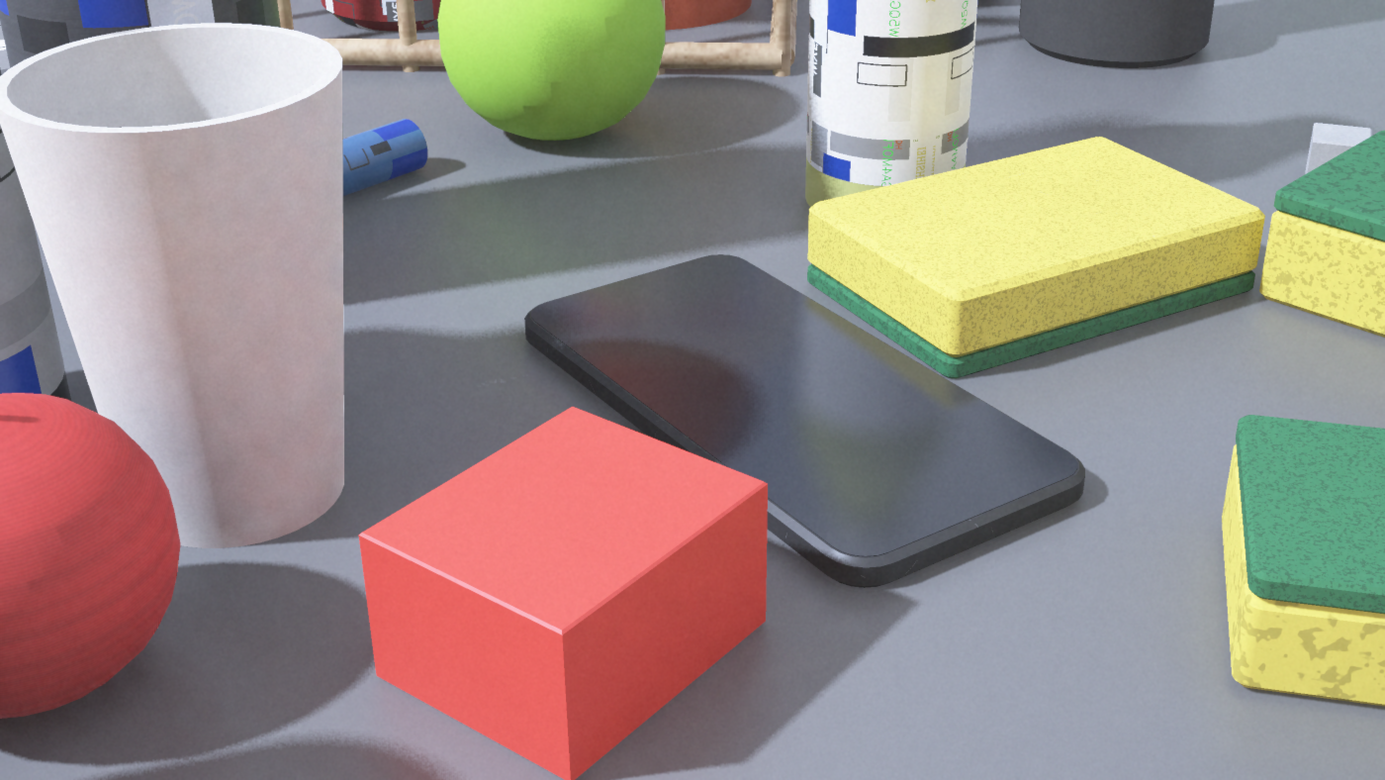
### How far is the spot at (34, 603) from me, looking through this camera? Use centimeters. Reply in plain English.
Measured from the camera, the spot at (34, 603) is 31.1 cm away.

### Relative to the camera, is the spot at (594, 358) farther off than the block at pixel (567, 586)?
Yes

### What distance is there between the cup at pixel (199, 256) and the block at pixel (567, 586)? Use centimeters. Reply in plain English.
Between the cup at pixel (199, 256) and the block at pixel (567, 586), the distance is 10.7 cm.

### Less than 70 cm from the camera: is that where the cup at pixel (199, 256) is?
Yes

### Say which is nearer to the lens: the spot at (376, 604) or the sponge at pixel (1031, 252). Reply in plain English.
Of the spot at (376, 604) and the sponge at pixel (1031, 252), nearest the camera position is the spot at (376, 604).

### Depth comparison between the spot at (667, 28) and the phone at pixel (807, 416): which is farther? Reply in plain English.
Of the spot at (667, 28) and the phone at pixel (807, 416), the one with the larger depth is the spot at (667, 28).

